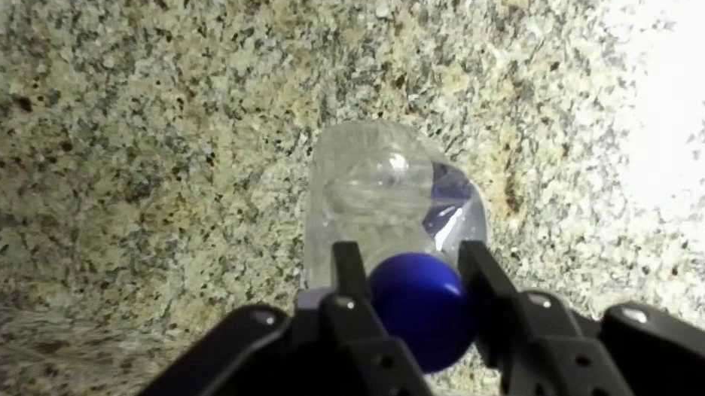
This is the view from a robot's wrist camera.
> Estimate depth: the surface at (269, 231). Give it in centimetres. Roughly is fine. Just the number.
43
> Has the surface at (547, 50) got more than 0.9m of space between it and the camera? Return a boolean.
False
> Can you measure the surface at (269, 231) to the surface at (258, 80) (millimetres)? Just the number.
115
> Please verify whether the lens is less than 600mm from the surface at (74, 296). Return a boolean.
True
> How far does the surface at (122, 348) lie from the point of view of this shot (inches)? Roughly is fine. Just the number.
15
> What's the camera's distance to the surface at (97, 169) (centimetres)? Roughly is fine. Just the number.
41
